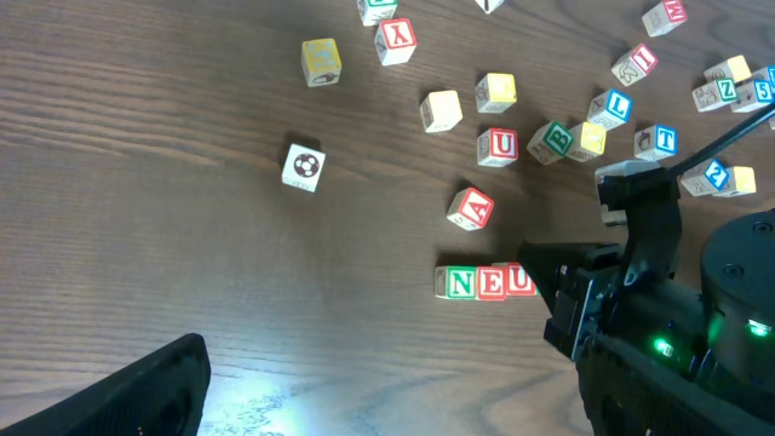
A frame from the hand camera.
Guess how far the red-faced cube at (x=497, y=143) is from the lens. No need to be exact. 39 cm.
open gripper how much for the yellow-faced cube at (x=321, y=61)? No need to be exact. 4 cm.
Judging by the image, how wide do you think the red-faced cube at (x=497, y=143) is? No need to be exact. 4 cm.
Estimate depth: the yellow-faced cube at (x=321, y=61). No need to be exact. 36 cm.
